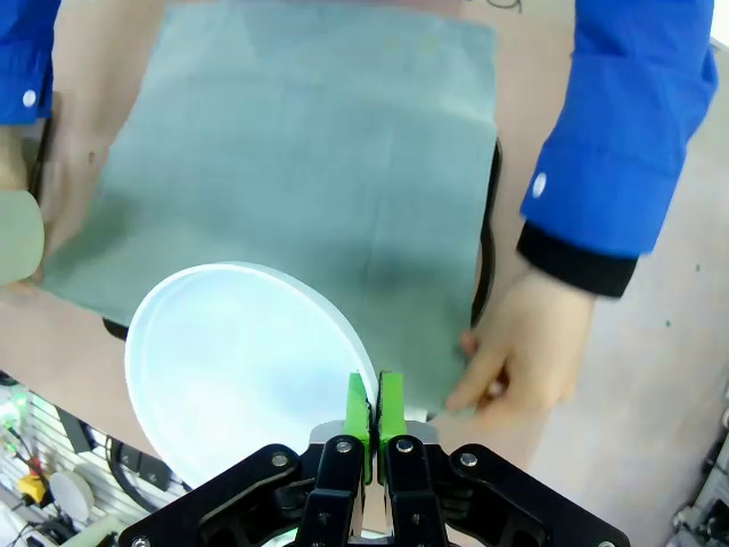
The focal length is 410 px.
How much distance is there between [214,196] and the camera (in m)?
0.40

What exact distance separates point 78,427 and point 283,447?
776 millimetres

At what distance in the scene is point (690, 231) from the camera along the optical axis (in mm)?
1161

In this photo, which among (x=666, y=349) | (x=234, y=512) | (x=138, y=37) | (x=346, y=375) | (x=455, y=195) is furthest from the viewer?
(x=666, y=349)

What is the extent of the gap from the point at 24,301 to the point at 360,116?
537 mm

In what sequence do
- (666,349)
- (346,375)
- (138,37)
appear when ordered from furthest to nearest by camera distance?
(666,349), (138,37), (346,375)

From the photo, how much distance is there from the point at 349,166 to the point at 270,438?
0.914ft

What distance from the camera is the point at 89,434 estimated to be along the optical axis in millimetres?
630

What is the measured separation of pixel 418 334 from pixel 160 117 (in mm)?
359

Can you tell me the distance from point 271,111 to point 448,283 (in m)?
0.24

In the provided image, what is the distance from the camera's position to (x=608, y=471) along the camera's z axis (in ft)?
4.21

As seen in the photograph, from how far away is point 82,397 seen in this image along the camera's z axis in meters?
0.46

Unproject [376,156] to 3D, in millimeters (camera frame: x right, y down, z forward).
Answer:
(7, -119, 375)

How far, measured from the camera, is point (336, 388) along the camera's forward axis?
0.504ft

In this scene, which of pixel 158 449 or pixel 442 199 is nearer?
pixel 158 449

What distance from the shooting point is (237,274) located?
0.448 feet

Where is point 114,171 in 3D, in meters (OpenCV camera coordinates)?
(-0.291, -0.128, 0.399)

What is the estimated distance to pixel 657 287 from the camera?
120.0cm

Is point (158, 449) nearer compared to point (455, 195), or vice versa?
point (158, 449)

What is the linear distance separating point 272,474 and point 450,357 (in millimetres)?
285

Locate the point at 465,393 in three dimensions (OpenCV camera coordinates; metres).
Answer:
(0.069, 0.079, 0.285)

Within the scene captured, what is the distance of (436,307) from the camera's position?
0.37 meters

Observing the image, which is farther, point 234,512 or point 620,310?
point 620,310
